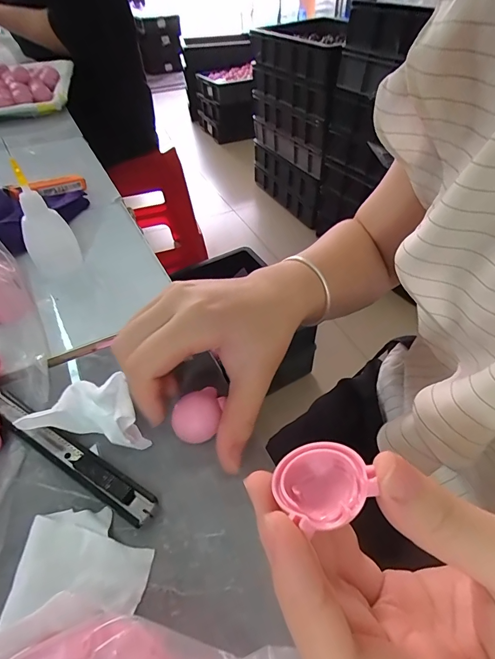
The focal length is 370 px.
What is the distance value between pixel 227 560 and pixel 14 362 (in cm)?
18.5

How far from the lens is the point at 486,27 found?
0.629 ft

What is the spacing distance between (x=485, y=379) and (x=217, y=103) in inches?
109.26

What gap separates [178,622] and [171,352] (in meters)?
0.12

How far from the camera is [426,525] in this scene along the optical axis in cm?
11.1

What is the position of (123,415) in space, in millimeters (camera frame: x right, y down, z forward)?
(-64, 44, 191)

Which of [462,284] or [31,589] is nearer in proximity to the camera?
[31,589]

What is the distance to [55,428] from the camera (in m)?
0.21

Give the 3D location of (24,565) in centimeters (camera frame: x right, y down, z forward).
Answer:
(-9.7, 10.3, 16.2)

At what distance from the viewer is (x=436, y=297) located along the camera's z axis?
244mm

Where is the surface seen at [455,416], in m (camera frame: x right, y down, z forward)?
(0.111, 0.046, 0.198)

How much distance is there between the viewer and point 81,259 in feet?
1.05

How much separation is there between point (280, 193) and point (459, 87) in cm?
186.9

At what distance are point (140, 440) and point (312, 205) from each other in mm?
1620

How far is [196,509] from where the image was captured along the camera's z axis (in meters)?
0.18

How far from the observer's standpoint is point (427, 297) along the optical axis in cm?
24.9

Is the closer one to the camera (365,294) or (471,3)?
(471,3)

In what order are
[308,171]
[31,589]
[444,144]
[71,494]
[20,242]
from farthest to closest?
[308,171] → [20,242] → [444,144] → [71,494] → [31,589]

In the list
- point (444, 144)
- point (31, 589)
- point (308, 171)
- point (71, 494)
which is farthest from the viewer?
point (308, 171)

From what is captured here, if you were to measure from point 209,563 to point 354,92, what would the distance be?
1.46 meters

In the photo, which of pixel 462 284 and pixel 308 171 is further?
pixel 308 171

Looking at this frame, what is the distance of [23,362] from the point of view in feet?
0.81

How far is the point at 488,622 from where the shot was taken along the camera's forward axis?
10.8cm
